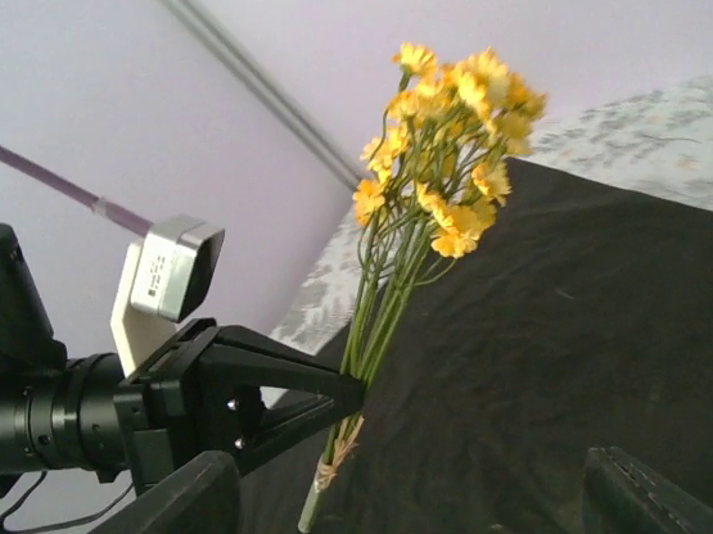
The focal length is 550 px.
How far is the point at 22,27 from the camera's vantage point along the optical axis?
714 mm

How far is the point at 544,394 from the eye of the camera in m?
0.413

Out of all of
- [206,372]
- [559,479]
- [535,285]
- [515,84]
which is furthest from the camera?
[535,285]

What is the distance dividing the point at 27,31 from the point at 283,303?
0.480m

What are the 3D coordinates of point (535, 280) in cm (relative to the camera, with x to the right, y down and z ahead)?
(16.8, 1.3, 50.4)

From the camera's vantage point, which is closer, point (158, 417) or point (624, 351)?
point (158, 417)

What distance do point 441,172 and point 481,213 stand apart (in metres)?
0.026

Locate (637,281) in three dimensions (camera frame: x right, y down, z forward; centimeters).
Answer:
(22.4, 1.2, 41.9)

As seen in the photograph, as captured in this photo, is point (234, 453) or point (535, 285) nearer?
point (234, 453)

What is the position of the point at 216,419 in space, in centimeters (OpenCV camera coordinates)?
(-6.6, 7.2, 26.6)

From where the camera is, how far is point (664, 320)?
1.243 ft

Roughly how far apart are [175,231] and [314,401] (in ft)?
0.363

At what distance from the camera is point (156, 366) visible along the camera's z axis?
263 millimetres

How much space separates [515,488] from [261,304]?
560 mm

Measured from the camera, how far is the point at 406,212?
0.833ft

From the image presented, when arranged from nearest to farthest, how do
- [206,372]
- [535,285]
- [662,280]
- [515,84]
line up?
[515,84] < [206,372] < [662,280] < [535,285]

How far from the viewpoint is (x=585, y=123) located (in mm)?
612

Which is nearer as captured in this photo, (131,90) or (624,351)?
(624,351)

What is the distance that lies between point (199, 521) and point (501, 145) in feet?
0.642

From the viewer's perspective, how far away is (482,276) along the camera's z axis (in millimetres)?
563

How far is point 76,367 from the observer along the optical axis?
28.9 centimetres

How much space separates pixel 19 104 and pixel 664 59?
73.6cm

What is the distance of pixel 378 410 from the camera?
0.546m
